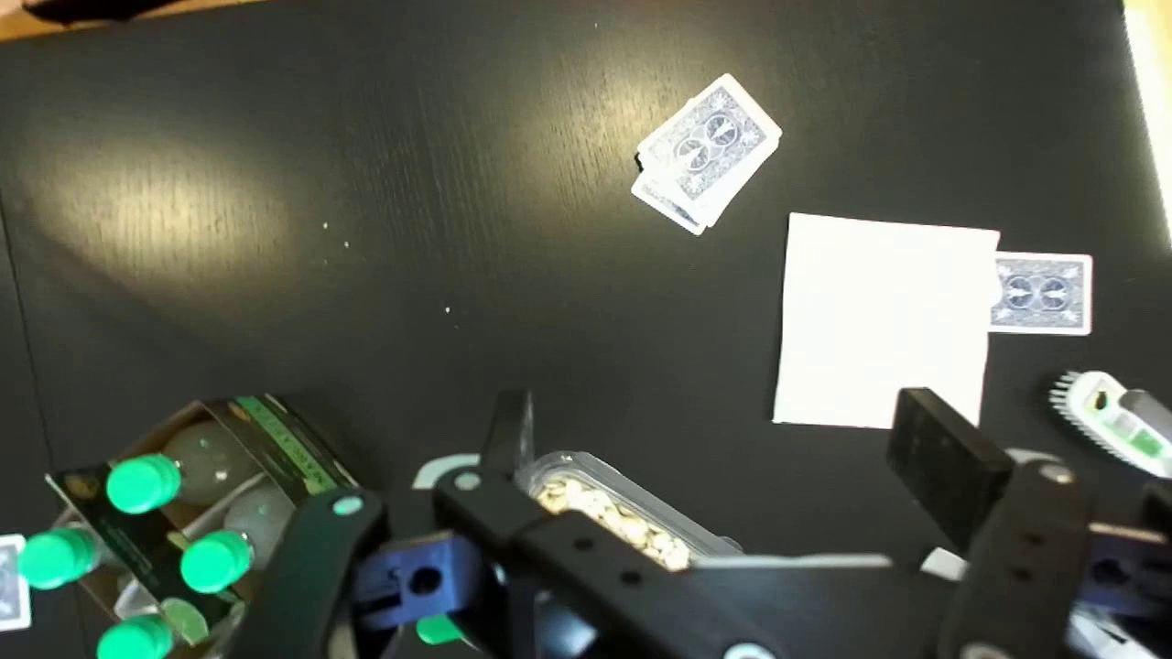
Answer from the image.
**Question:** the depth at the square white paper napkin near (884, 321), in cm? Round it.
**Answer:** Maybe 52 cm.

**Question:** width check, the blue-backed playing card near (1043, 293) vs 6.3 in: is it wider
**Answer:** no

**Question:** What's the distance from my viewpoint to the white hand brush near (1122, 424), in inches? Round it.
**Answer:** About 20 in from the camera.

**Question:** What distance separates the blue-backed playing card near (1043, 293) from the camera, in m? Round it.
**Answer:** Depth: 0.53 m.

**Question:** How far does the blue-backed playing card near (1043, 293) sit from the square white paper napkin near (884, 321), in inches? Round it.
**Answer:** About 5 in apart.

